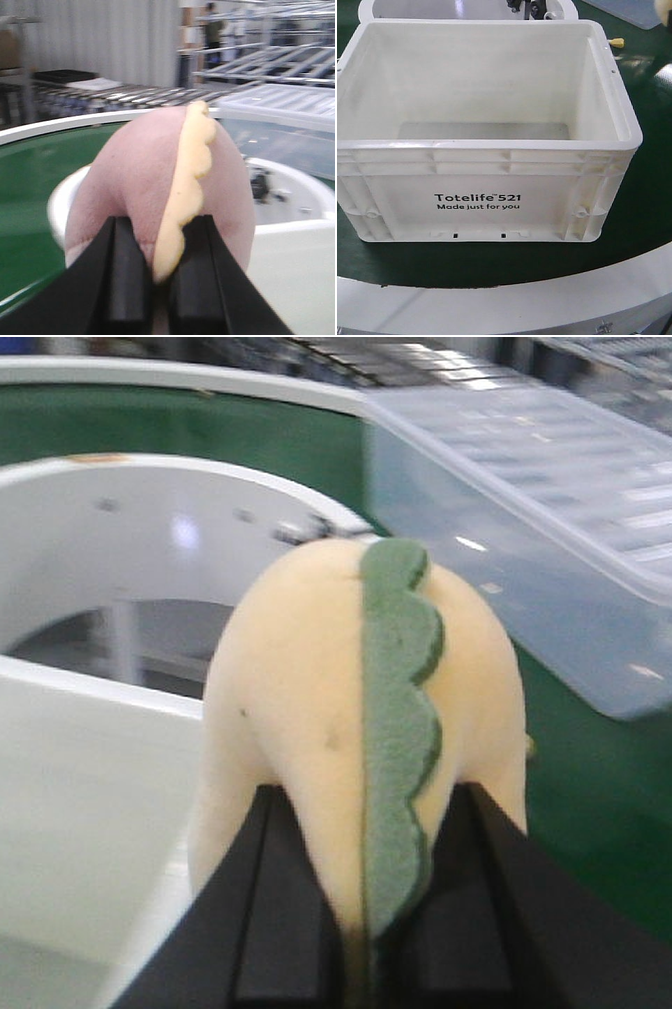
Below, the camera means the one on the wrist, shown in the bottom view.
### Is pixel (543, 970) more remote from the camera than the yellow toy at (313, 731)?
nope

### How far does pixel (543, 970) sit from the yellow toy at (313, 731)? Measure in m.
0.04 m

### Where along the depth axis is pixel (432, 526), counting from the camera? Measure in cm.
95 cm

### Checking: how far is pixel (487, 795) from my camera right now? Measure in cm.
11 cm

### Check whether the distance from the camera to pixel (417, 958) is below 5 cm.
nope

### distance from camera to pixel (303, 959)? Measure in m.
0.08 m

